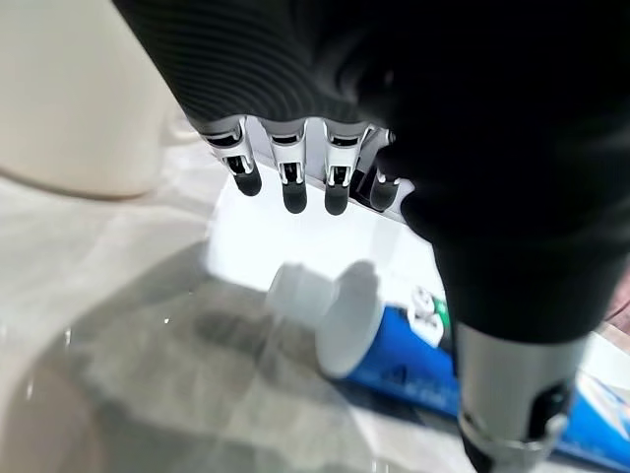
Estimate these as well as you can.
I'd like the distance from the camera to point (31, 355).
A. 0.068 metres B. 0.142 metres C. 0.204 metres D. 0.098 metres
B
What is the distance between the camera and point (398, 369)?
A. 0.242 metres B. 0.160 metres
B
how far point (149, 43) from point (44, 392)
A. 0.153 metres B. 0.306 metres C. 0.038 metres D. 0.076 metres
A
